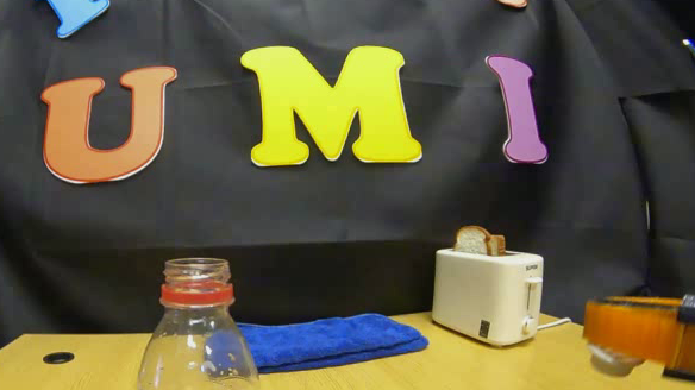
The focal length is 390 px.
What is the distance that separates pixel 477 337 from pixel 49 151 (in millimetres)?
871

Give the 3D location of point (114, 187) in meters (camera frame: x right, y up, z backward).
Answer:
(-0.414, 0.032, -0.599)

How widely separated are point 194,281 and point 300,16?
81.0cm

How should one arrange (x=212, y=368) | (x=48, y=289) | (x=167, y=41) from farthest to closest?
1. (x=167, y=41)
2. (x=48, y=289)
3. (x=212, y=368)

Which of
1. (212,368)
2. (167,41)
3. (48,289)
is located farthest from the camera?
(167,41)

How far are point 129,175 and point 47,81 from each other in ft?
1.121

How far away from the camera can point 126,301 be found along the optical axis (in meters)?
0.574

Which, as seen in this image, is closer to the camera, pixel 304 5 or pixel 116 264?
pixel 116 264

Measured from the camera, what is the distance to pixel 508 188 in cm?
82.4

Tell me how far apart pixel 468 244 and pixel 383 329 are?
251 mm

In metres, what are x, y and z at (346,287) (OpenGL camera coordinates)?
(0.003, -0.190, -0.688)

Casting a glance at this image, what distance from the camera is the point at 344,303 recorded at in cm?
68.9

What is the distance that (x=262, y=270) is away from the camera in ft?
2.090

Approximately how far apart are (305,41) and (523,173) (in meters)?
0.567

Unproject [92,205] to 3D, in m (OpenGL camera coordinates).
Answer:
(-0.454, -0.003, -0.577)

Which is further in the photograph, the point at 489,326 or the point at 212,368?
the point at 489,326

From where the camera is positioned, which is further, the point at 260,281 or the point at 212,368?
the point at 260,281

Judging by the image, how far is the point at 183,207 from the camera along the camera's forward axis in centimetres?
62.2

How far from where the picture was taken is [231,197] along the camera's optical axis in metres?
0.648

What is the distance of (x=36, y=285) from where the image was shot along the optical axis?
20.70 inches

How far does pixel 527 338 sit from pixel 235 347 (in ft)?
1.932

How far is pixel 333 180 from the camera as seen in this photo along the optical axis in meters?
0.706

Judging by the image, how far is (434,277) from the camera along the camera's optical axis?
71.4 centimetres
